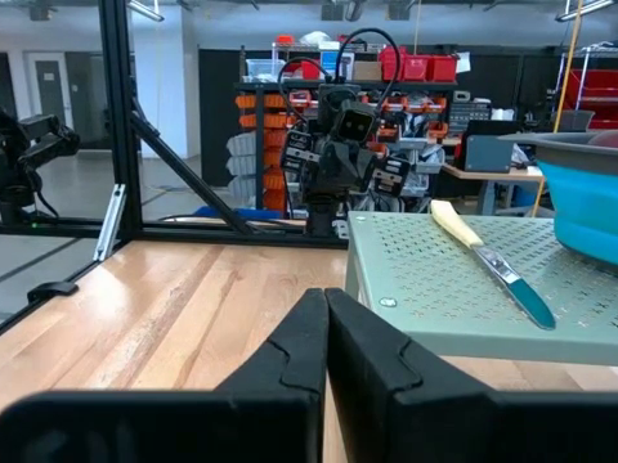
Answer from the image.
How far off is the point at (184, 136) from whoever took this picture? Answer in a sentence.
It's roughly 4.74 m from the lens.
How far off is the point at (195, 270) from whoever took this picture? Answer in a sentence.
It's roughly 0.64 m from the lens.
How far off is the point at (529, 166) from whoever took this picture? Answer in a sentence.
It's roughly 2.28 m from the lens.
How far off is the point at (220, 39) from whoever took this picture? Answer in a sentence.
It's roughly 4.44 m from the lens.
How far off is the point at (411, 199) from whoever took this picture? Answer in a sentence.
It's roughly 2.30 m from the lens.
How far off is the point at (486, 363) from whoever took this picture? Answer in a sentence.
It's roughly 0.45 m from the lens.
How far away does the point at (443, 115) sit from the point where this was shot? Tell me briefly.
Close to 2.23 m.
